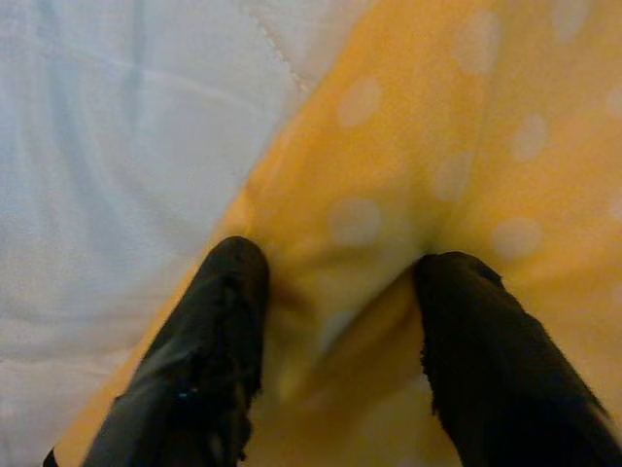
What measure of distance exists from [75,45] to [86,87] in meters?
0.01

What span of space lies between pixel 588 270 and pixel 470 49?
0.191 feet

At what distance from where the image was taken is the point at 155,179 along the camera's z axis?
0.346 ft

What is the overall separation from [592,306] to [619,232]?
18mm

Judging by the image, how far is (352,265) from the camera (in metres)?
0.09

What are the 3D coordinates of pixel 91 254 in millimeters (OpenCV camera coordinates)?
(-61, 6, 109)

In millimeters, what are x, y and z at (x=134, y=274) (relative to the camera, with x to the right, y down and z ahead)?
(-49, 12, 110)

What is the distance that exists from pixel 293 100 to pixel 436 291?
5.7 centimetres

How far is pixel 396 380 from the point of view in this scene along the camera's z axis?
0.10 meters

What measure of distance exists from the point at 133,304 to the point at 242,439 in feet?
0.20

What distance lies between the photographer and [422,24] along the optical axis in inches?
3.09

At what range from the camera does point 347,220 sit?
8.5 centimetres

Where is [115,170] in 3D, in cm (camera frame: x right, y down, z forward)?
(-5.3, -1.7, 10.5)

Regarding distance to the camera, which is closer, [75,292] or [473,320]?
[473,320]

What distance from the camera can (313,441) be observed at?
95 mm

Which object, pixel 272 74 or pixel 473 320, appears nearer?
pixel 473 320

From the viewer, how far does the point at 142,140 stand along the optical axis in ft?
0.34

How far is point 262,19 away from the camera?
0.308 ft

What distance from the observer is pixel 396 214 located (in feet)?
0.27

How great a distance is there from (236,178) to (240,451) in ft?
0.21
